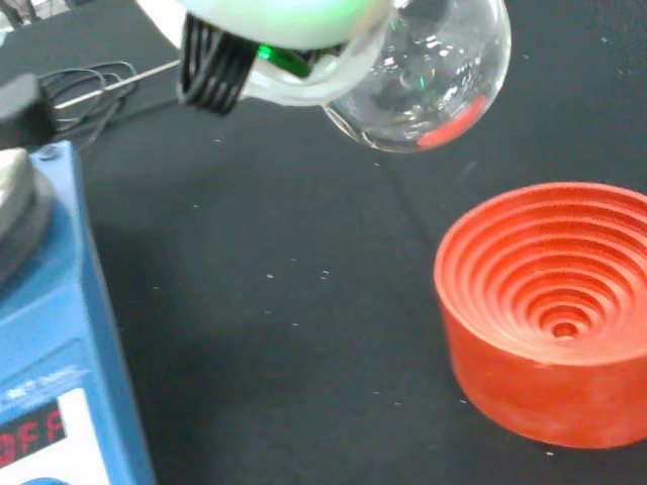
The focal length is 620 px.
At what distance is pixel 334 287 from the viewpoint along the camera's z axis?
12.46 inches

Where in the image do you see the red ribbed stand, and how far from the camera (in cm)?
(551,355), 20.2 cm

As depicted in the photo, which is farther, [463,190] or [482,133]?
[482,133]

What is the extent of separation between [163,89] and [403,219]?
0.947ft

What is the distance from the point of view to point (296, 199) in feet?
1.238

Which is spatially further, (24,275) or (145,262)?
(145,262)

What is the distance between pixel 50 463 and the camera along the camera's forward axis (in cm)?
22.2

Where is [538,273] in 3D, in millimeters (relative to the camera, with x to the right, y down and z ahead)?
(88, 13, 259)

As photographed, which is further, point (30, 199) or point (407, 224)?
point (407, 224)

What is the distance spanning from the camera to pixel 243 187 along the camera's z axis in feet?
1.310

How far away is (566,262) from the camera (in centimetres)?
25.7

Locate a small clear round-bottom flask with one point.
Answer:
[425,86]

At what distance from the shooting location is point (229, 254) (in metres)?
0.354

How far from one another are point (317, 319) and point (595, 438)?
0.133 metres

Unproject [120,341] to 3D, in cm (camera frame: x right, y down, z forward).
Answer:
(-10.7, 5.1, 32.4)

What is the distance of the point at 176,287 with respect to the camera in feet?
1.129

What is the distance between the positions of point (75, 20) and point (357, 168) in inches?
19.55

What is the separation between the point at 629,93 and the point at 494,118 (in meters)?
0.079

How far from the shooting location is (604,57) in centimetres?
41.2
